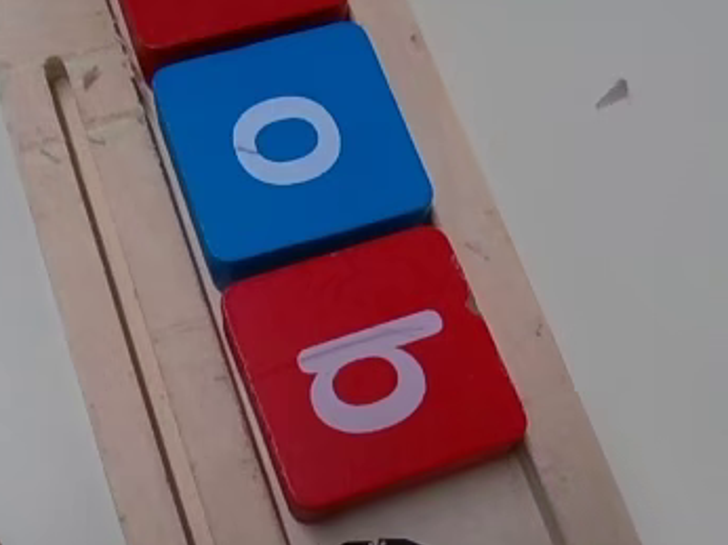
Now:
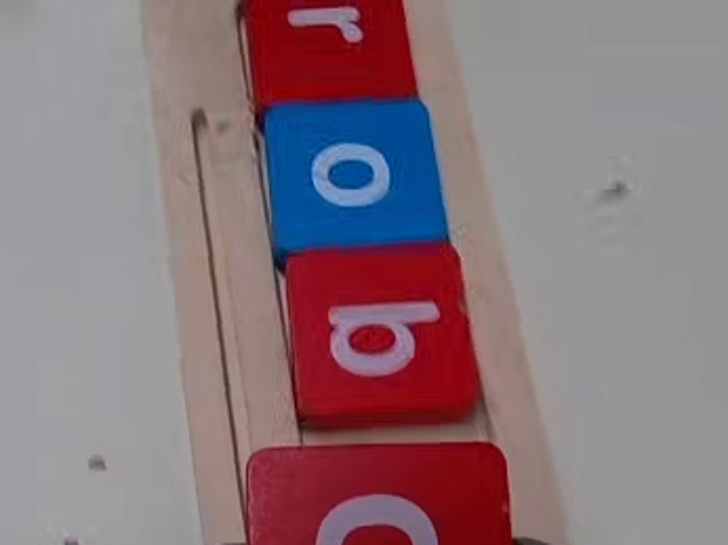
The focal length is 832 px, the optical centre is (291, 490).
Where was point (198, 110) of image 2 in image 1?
[53, 59]
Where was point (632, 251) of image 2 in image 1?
[650, 172]
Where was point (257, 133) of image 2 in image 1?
[141, 82]
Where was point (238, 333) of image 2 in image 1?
[155, 356]
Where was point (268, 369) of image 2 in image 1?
[203, 399]
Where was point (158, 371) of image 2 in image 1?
[55, 422]
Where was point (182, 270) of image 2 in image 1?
[64, 280]
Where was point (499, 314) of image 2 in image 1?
[500, 279]
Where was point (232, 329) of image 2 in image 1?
[146, 351]
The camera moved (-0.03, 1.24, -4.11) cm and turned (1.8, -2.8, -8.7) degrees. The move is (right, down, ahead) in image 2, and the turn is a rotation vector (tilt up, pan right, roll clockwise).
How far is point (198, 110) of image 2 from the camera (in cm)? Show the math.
Match in image 1: (53, 59)
Lens distortion: small
Corrected for the turn = (53, 59) rotated by (-1.8, 2.8, 8.7) degrees = (163, 69)
Shift in y = 69 - 110 = -41 px
Pixels from centre = 69 - 490 = -421 px
Depth = (focal length * move down - pixels from centre * move ahead) / shift = (832 * 1.24 - (-421) * (-4.11)) / (-41) = (1031.68 - 1730.31) / (-41) = -698.63 / (-41) = 17.0 cm
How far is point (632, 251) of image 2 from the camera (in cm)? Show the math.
Match in image 1: (650, 172)
Lens distortion: small
Corrected for the turn = (650, 172) rotated by (-1.8, 2.8, 8.7) degrees = (738, 256)
Shift in x = 738 - 632 = 106 px
Pixels from centre = 738 - 291 = 447 px
Depth = (focal length * move right - pixels from centre * move ahead) / shift = (832 * (-0.03) - 447 * (-4.11)) / 106 = (-24.96 - (-1837.17)) / 106 = 1812.21 / 106 = 17.1 cm
